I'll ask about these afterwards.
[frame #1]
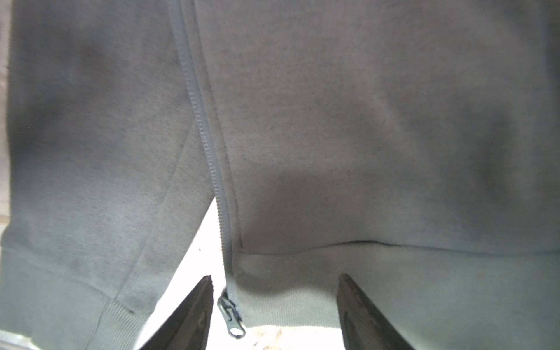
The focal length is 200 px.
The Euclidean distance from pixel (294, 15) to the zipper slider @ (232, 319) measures six inches.
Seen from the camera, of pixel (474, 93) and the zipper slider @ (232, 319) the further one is the zipper slider @ (232, 319).
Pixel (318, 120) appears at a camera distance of four inches.
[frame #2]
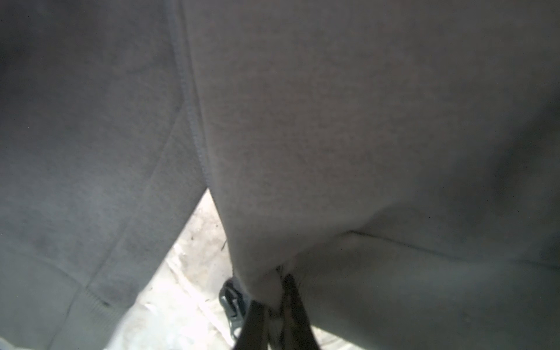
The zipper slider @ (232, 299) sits four inches from the camera.
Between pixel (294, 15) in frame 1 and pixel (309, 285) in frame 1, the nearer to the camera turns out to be pixel (294, 15) in frame 1.
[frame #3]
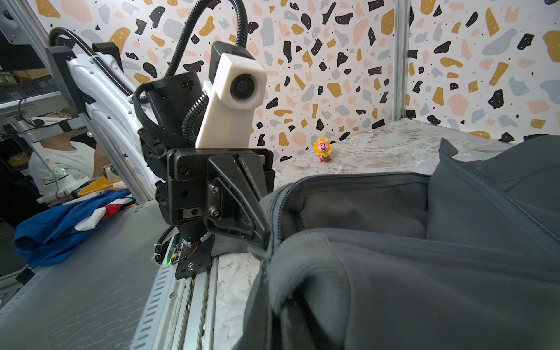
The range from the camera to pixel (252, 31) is twenty-four inches.
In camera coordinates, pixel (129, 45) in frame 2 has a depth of three inches.
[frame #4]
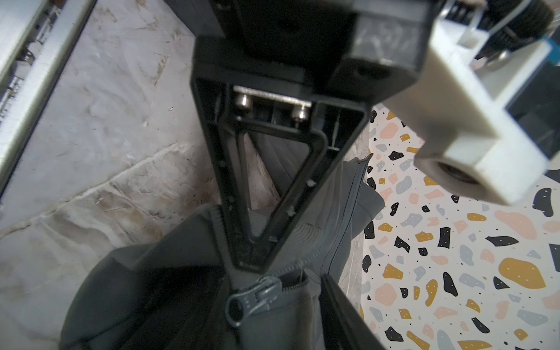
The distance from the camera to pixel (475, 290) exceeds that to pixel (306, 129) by sixteen inches.
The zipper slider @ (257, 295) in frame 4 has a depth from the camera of three inches.
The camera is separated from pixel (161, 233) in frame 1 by five inches.
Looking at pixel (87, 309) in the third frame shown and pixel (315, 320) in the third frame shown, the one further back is pixel (87, 309) in the third frame shown.
